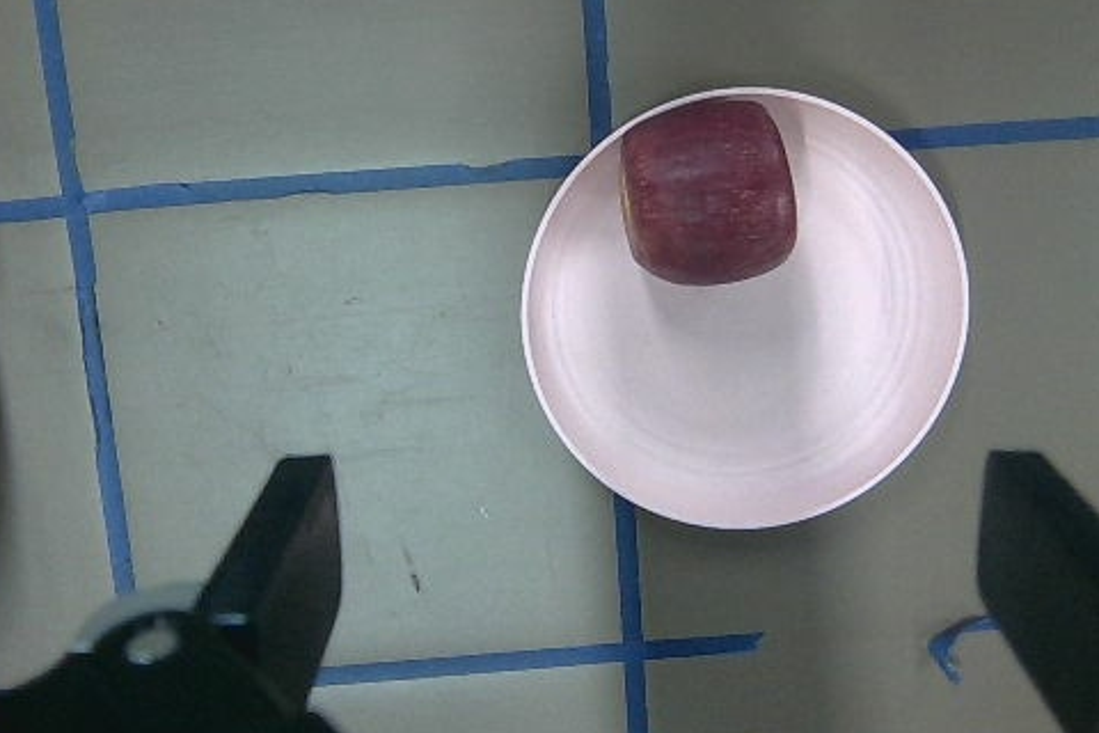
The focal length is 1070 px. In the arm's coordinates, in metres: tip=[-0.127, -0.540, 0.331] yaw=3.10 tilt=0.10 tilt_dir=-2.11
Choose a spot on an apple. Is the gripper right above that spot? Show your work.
Apple: at (706, 168)
Going straight down, the gripper lands at: (587, 227)
Gap right in the image: about 0.043 m
Gap up in the image: about 0.029 m
Image right, in the arm's axes = (cos(yaw), sin(yaw)) = (cos(3.10), sin(3.10)) = (-0.999, 0.042)
Image up, in the arm's axes = (-sin(yaw), cos(yaw)) = (-0.042, -0.999)
Move = gap right * image right + gap up * image up = 0.043 * (-0.999, 0.042) + 0.029 * (-0.042, -0.999) = (-0.044, -0.027) m
Target = tip + move = (-0.127, -0.540) + (-0.044, -0.027) = (-0.171, -0.567) m
Distance to move = sqrt((-0.044)^2 + (-0.027)^2) = 0.052 m
Lined up (within 0.02 m)? 0.052 >= 0.02, so no
